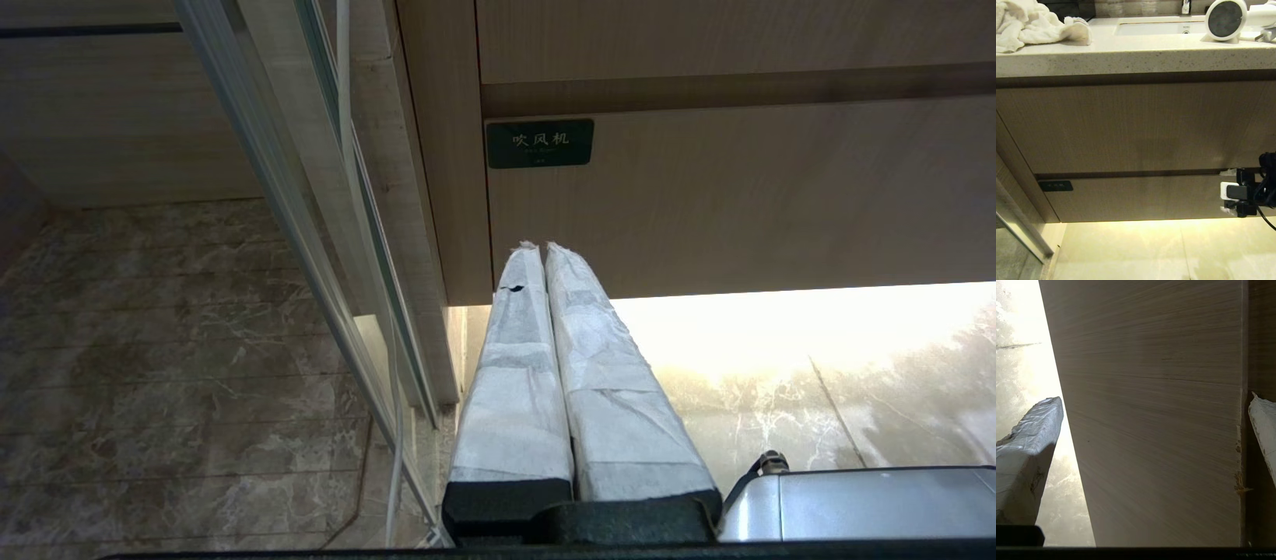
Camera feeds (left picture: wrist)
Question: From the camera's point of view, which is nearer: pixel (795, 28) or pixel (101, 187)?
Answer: Pixel (795, 28)

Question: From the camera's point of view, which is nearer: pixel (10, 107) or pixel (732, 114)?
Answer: Pixel (732, 114)

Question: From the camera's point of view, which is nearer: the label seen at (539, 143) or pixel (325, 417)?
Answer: The label seen at (539, 143)

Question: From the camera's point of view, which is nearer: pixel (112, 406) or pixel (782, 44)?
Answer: Pixel (782, 44)

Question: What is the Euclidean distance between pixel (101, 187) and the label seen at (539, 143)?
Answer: 108.0 centimetres

